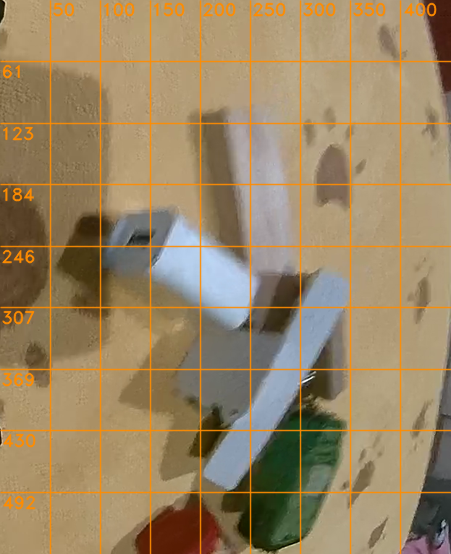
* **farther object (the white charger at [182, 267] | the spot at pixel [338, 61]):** The spot at pixel [338, 61]
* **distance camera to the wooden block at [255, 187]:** 17.2 centimeters
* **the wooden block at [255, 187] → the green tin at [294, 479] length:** 12.1 centimeters
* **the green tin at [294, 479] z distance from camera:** 17.5 centimeters
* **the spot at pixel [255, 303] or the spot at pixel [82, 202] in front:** The spot at pixel [82, 202]
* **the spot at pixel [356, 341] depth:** 28.3 centimeters
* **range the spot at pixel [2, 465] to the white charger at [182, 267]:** 8.4 centimeters
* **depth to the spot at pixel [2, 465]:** 11.8 centimeters
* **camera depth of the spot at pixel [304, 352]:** 16.3 centimeters
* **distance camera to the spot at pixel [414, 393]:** 40.0 centimeters
